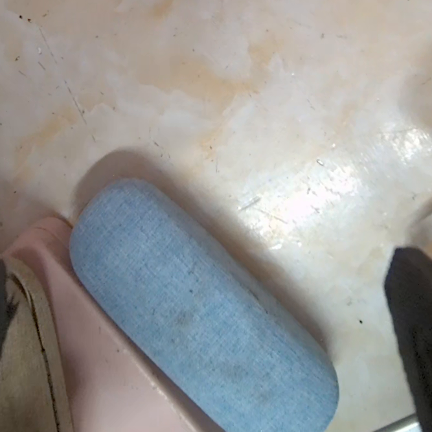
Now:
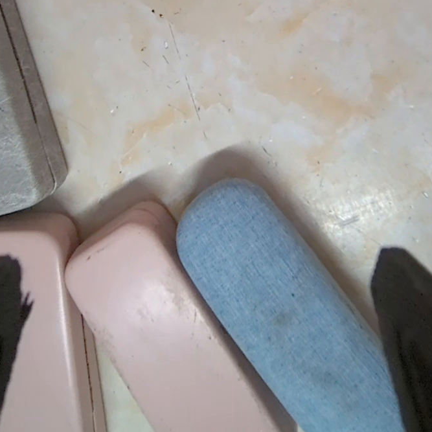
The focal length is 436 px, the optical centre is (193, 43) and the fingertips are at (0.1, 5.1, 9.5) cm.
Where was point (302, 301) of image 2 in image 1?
[201, 295]
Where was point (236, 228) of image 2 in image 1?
[124, 231]
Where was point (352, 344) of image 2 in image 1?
[258, 331]
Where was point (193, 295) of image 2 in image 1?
[95, 309]
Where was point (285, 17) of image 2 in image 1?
[154, 1]
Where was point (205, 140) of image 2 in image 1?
[95, 144]
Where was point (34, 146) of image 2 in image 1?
out of view
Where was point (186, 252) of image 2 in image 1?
[80, 265]
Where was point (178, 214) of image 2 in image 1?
[73, 226]
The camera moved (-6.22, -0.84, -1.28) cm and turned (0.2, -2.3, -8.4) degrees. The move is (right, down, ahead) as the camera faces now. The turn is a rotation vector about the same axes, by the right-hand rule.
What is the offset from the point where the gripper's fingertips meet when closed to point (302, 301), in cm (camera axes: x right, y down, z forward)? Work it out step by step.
Match in image 1: (201, 295)
Lens distortion: small
Corrected for the turn = (201, 295) rotated by (-0.2, 2.3, 8.4) degrees = (181, 297)
Parallax in x = 181 - 302 = -121 px
Pixels from centre = 181 - 193 = -12 px
Depth = (focal length * move right - pixels from centre * move ahead) / parallax = (436 * (-6.22) - (-12) * (-1.28)) / (-121) = (-2711.92 - 15.36) / (-121) = -2727.28 / (-121) = 22.5 cm
Right of the camera ≈ 5.7 cm
Down from the camera ≈ 12.4 cm
Offset = (right, down, depth) - fingertips = (5.7, 12.4, 22.5) - (0.1, 5.1, 9.5) = (5.6, 7.3, 13.0) cm
Would the fingertips close on that exact spot? no
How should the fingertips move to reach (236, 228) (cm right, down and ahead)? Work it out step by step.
Match in image 1: (124, 231)
Lens distortion: small
Corrected for the turn = (124, 231) rotated by (-0.2, 2.3, 8.4) degrees = (115, 221)
Parallax in x = 115 - 236 = -121 px
Pixels from centre = 115 - 193 = -78 px
Depth = (focal length * move right - pixels from centre * move ahead) / parallax = (436 * (-6.22) - (-78) * (-1.28)) / (-121) = (-2711.92 - 99.84) / (-121) = -2811.76 / (-121) = 23.2 cm
Right of the camera ≈ 2.3 cm
Down from the camera ≈ 9.2 cm
Offset = (right, down, depth) - fingertips = (2.3, 9.2, 23.2) - (0.1, 5.1, 9.5) = (2.2, 4.1, 13.7) cm
Would the fingertips close on that exact spot? no
